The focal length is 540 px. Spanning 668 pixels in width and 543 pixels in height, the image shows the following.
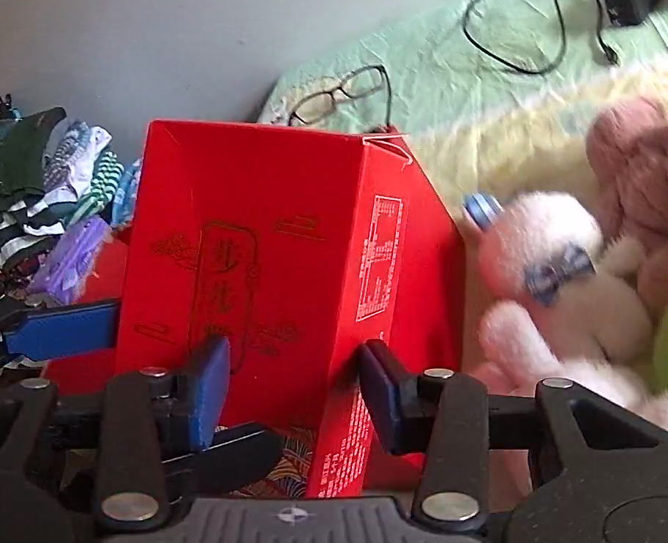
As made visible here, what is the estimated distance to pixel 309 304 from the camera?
0.133 m

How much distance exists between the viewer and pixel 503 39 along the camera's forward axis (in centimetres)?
54.1

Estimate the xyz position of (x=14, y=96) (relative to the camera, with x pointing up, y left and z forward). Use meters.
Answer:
(0.359, 0.675, 0.977)

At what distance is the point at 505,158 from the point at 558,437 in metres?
0.402

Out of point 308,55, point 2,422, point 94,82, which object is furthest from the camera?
point 94,82

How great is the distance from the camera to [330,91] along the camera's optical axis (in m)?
0.681

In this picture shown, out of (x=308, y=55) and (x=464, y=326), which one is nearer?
(x=464, y=326)

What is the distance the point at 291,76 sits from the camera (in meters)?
0.777

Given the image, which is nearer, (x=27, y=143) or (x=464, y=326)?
(x=464, y=326)

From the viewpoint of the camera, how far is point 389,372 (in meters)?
0.114

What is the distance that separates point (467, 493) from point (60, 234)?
2.977 feet

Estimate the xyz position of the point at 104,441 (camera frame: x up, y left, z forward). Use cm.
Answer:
(-2.5, 3.2, 7.1)

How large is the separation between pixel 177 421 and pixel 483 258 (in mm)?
263

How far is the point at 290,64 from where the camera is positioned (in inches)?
31.64

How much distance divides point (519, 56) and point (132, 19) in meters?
0.615

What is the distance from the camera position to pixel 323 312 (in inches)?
5.20

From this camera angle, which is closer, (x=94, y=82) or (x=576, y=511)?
(x=576, y=511)

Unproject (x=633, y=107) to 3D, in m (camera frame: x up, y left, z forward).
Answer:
(0.103, -0.202, 0.314)

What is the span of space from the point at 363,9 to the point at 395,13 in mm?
44

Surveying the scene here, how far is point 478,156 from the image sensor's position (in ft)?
1.516

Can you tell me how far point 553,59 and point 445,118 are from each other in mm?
126

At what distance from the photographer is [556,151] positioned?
1.358 feet

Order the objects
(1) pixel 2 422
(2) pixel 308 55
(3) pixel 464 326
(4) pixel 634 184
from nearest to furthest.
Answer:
(1) pixel 2 422
(4) pixel 634 184
(3) pixel 464 326
(2) pixel 308 55
